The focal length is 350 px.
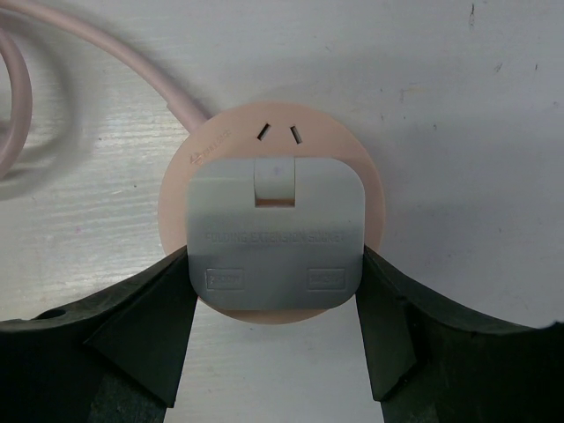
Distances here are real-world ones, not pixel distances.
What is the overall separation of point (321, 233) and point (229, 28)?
0.109m

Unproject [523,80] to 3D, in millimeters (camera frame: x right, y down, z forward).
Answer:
(120, -66, 174)

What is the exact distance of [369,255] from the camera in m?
0.127

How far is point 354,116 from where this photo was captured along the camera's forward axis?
17.3cm

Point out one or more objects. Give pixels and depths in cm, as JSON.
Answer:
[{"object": "round pink socket", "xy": [273, 150], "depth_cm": 14.3}, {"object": "grey plug", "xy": [276, 233], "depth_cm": 12.3}]

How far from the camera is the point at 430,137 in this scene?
177mm

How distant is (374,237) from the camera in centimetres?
15.6

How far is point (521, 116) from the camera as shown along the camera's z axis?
17.8cm

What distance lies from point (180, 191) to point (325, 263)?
68 mm

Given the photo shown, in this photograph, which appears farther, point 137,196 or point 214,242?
point 137,196

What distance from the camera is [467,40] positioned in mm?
169

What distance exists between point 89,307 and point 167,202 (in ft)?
0.235

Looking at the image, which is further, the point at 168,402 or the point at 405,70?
the point at 405,70

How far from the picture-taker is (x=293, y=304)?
127 millimetres

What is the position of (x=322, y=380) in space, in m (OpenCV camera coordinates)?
(0.019, 0.098, 0.198)

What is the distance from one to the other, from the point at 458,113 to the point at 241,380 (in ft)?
0.611

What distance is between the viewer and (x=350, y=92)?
0.562ft

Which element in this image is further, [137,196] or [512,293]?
[512,293]
